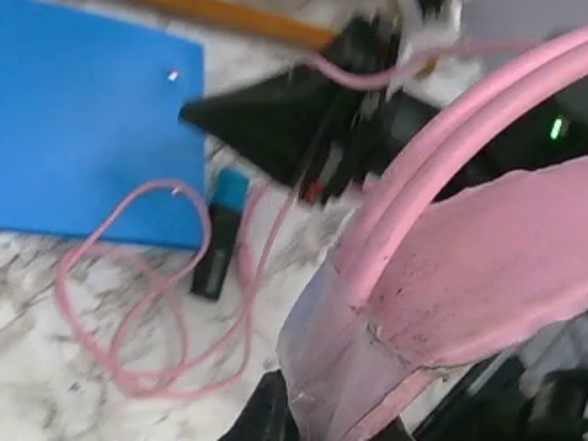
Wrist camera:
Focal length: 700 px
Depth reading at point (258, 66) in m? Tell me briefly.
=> Point (258, 66) sits about 0.624 m away.
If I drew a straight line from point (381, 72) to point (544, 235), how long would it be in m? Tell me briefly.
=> Best guess: 0.267 m.
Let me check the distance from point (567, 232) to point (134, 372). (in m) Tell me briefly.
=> Approximately 0.414 m.
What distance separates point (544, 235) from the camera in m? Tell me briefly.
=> I'd estimate 0.125 m.
